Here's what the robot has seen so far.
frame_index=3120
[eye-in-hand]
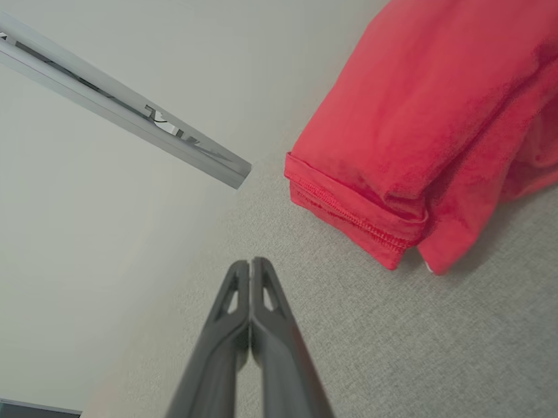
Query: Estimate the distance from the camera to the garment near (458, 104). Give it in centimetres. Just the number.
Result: 17
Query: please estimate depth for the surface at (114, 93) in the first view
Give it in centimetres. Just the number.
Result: 65
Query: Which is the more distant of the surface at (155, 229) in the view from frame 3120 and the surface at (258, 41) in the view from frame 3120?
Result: surface at (155, 229) in the view from frame 3120
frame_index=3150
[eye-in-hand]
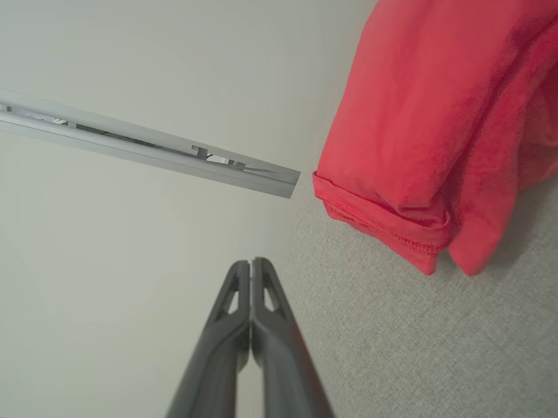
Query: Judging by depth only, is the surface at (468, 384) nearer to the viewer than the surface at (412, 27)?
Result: Yes.
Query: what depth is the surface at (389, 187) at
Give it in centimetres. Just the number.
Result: 18
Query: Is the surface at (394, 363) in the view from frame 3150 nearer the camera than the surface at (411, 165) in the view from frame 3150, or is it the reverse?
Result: surface at (411, 165) in the view from frame 3150
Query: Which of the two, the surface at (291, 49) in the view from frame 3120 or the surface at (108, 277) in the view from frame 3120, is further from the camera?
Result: surface at (108, 277) in the view from frame 3120
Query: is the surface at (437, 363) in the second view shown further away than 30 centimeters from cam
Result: No.
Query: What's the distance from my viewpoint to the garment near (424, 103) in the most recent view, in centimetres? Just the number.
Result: 18
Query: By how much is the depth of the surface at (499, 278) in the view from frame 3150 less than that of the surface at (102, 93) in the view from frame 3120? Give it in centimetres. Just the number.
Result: 48
